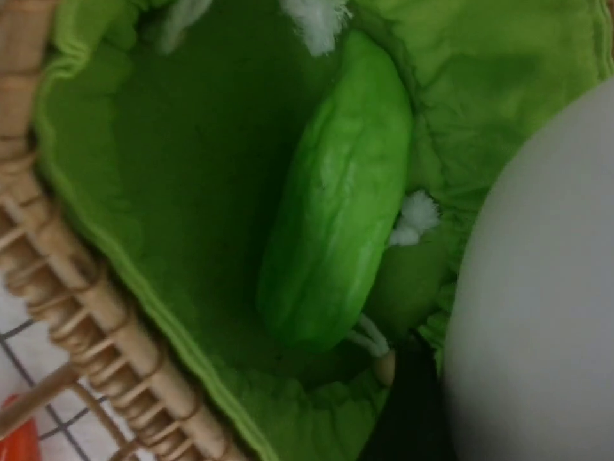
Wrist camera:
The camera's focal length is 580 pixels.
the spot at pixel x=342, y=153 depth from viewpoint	20.8 cm.
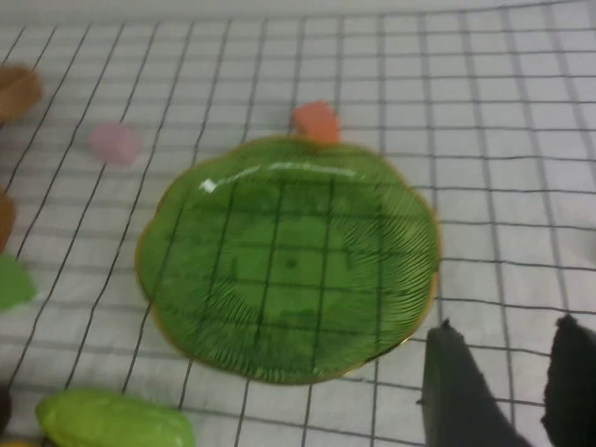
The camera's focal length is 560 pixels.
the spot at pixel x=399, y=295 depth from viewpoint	45.6 cm.
